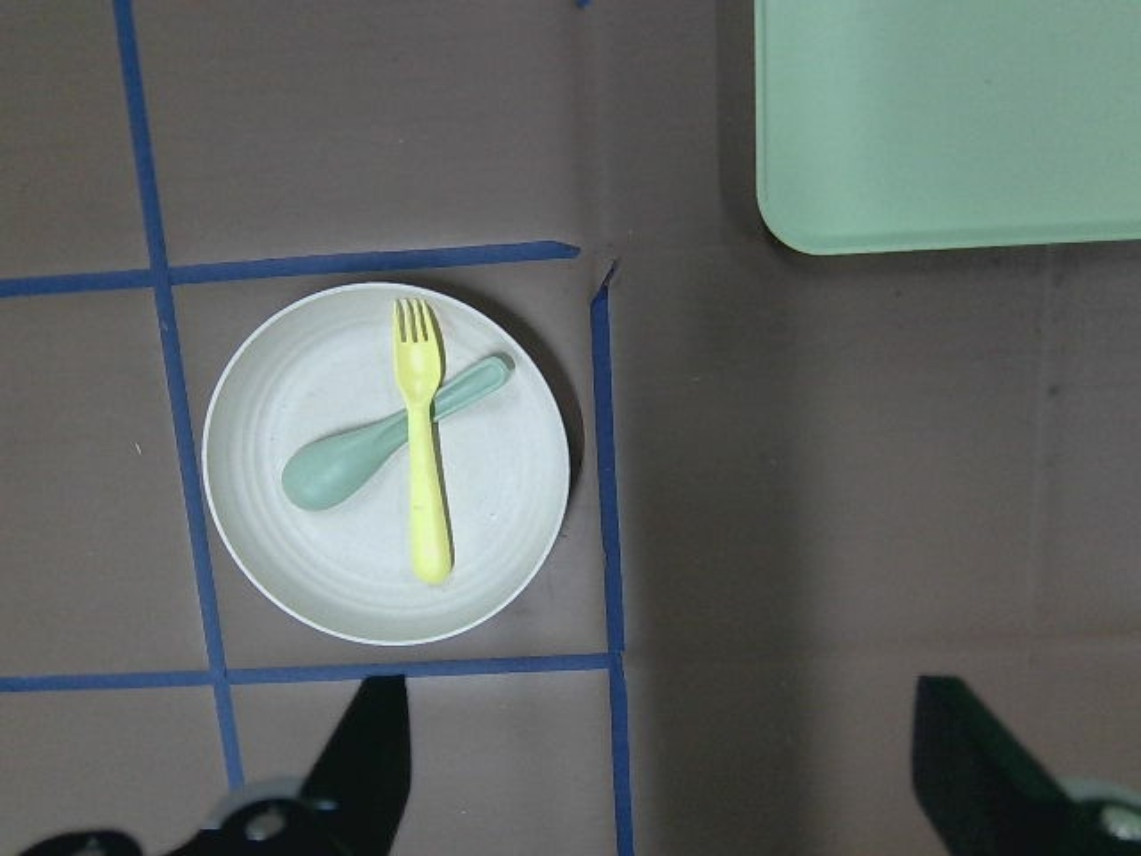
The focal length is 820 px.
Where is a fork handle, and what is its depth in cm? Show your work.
Location: (430, 521)
Edge pixels: (418, 406), (435, 584)
Apparent size = sqrt((435 - 418)**2 + (584 - 406)**2) = 179 px
Real size ~ 10.4 cm
Depth = focal length * real size / apparent size = 820 * 10.4 / 179 = 47.6 cm
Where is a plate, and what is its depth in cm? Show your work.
Location: (311, 375)
Edge pixels: (254, 332), (516, 594)
Apparent size = sqrt((516 - 254)**2 + (594 - 332)**2) = 371 px
Real size ~ 20.2 cm
Depth = focal length * real size / apparent size = 820 * 20.2 / 371 = 44.6 cm
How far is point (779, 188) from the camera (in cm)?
43.8
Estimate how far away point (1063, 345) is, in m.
0.452
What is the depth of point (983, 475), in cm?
46.5
